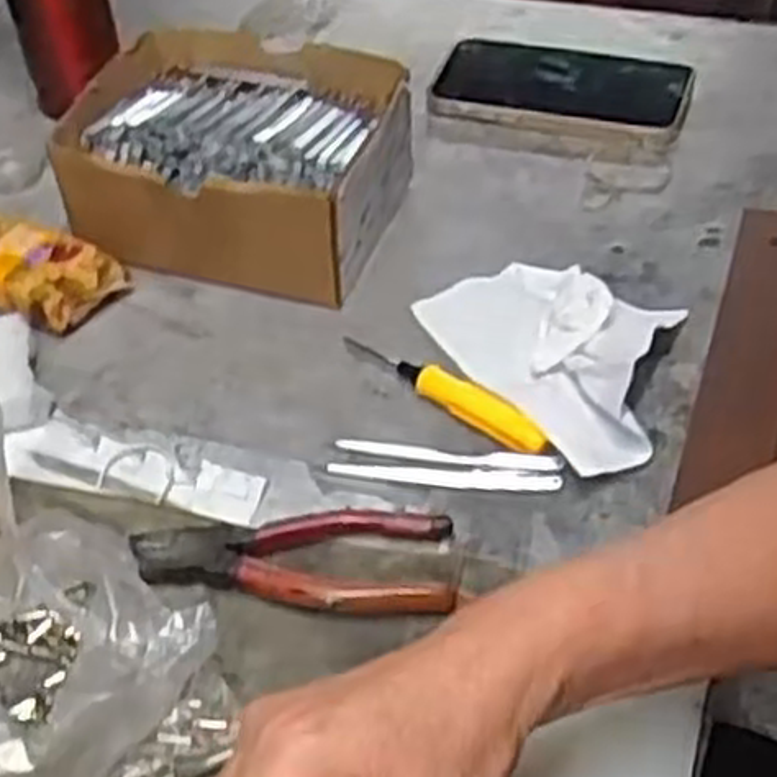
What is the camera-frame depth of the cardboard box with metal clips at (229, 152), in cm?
61.9
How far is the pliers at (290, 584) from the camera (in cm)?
48.9
